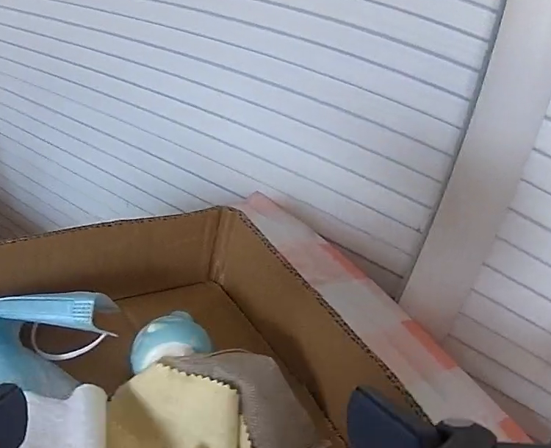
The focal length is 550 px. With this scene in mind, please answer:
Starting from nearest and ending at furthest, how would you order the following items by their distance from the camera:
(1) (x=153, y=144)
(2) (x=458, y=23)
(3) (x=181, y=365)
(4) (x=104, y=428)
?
(4) (x=104, y=428) < (3) (x=181, y=365) < (2) (x=458, y=23) < (1) (x=153, y=144)

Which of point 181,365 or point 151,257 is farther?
point 151,257

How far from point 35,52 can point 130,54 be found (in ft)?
0.592

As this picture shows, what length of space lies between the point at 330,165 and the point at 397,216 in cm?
7.6

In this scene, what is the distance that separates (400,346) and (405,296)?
66 millimetres

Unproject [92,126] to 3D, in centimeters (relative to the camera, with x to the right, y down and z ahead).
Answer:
(-22.6, -12.4, 65.3)

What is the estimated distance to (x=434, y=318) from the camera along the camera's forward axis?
1.474ft

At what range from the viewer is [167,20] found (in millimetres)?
535

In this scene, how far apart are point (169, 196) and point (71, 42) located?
0.231m

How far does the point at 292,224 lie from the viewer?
517 mm

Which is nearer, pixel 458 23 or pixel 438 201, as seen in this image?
pixel 458 23

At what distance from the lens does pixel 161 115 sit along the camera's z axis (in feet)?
1.922

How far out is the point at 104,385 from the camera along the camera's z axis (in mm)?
298

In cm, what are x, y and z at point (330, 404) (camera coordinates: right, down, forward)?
(3.4, 10.3, 30.4)

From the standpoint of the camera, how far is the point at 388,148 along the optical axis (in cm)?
46.6

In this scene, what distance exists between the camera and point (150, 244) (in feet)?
1.165

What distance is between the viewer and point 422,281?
0.444 meters

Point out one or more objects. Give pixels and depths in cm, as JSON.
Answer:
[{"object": "grey cloth", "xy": [268, 401], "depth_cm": 26.1}, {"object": "blue face mask", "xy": [18, 335], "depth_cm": 28.8}, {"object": "cardboard box", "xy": [268, 254], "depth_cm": 34.6}]
